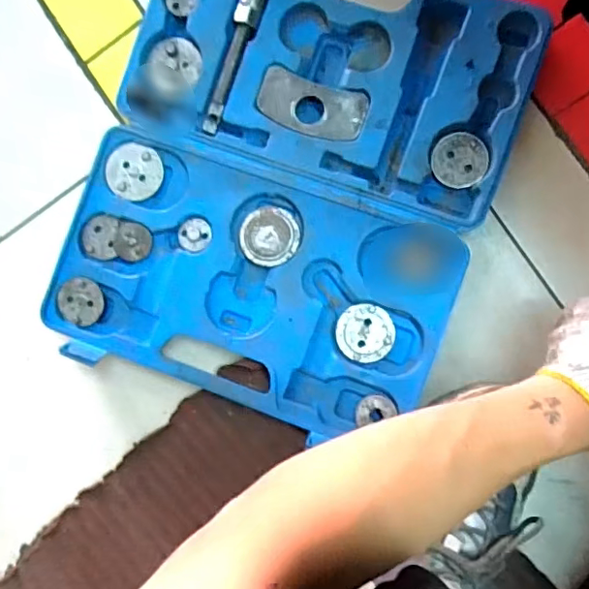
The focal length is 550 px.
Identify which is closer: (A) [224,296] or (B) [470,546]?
(B) [470,546]

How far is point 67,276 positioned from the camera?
19.85 inches

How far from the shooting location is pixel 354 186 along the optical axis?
476mm

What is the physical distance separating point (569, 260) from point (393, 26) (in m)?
0.249

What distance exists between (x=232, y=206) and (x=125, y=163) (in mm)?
111

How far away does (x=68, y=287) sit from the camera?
0.504 m

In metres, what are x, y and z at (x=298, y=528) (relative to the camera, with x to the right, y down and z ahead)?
(0.002, 0.105, 0.246)

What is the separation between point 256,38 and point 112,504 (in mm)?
446

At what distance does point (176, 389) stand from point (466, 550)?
28.1 cm

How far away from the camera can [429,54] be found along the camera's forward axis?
485 millimetres

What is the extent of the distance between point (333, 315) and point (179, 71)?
0.262 metres

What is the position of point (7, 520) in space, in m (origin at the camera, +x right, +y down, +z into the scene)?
(-0.312, 0.246, 0.598)

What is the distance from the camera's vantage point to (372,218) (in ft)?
1.551

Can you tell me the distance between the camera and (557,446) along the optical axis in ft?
1.094

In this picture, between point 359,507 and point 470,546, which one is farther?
point 470,546

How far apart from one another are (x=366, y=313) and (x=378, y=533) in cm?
23.2

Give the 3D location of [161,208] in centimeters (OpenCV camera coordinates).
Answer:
(-12.2, -7.8, 50.3)

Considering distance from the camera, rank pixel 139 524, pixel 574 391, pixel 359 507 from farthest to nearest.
pixel 139 524, pixel 574 391, pixel 359 507

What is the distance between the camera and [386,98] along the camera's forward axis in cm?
47.2

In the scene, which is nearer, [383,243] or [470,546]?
[470,546]

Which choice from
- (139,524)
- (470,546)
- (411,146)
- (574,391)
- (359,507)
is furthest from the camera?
(139,524)

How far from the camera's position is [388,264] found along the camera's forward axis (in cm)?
47.5

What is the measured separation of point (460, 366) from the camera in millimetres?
488
